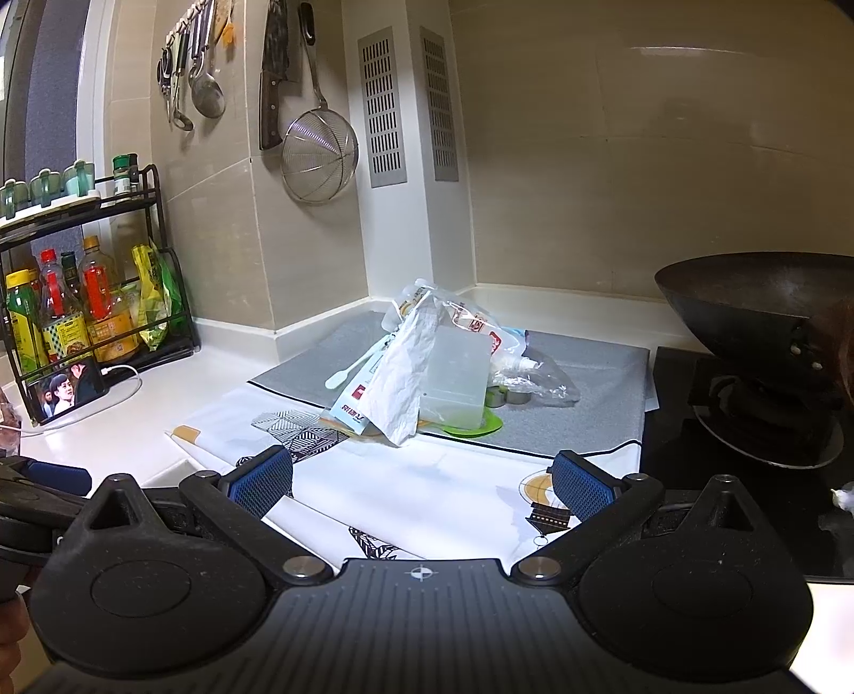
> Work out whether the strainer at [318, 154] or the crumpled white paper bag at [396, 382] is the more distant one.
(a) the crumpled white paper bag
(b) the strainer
b
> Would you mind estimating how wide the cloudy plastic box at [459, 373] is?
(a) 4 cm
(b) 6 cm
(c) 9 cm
b
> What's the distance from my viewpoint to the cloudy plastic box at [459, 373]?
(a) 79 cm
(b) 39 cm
b
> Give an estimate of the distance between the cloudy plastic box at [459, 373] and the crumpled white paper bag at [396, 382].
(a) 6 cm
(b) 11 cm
a
